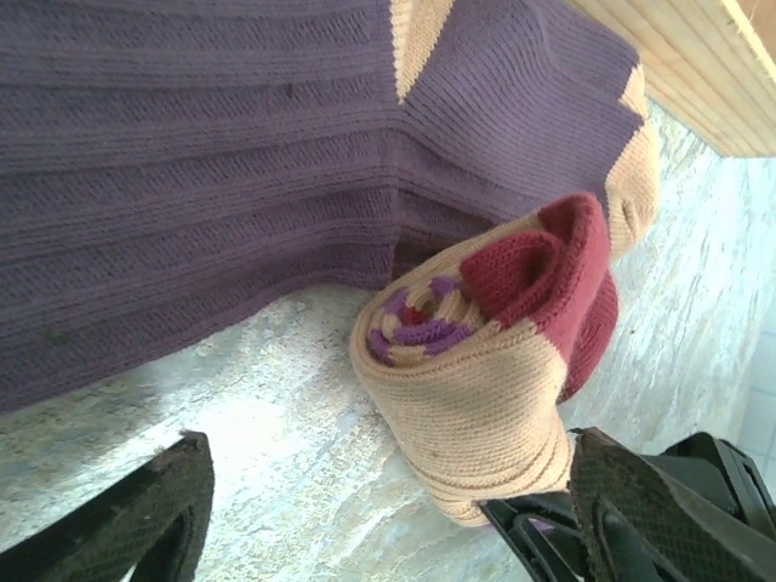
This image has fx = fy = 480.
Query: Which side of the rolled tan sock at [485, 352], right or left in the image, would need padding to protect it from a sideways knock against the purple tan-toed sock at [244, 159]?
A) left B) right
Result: A
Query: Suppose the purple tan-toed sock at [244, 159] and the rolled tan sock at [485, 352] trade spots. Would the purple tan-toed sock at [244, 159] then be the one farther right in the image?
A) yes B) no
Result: A
